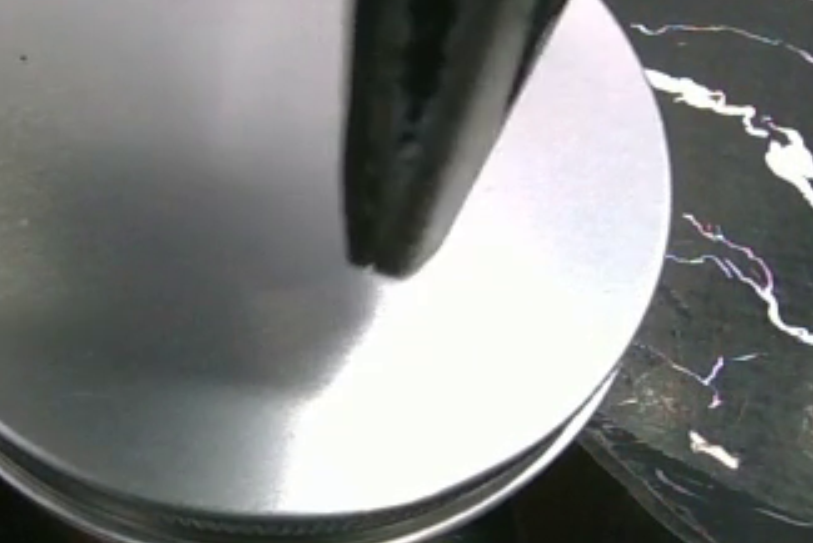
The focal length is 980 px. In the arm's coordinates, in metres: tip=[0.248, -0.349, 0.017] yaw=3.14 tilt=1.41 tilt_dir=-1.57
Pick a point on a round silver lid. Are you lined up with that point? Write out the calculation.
Round silver lid: pixel (126, 296)
Spot straight below the gripper: (263, 400)
Gap right in the picture ≈ -0.012 m
Gap up in the picture ≈ -0.016 m (as if seen from straight overhead; perspective puts the point's pixel above the landing spot)
Picture right, in the arm's axes = (cos(yaw), sin(yaw)) = (cos(3.14), sin(3.14)) = (-1.000, 0.002)
Picture up, in the arm's axes = (-sin(yaw), cos(yaw)) = (-0.002, -1.000)
Move = gap right × picture right + gap up × picture up = -0.012 × (-1.000, 0.002) + (-0.016) × (-0.002, -1.000) = (0.012, 0.016) m
New position = tip + move = (0.248, -0.349) + (0.012, 0.016) = (0.260, -0.333) m
Length of the move = √(0.012² + 0.016²) = 0.02000 m
Lined up (within 0.02 m)? 0.02000 ≥ 0.02, so no
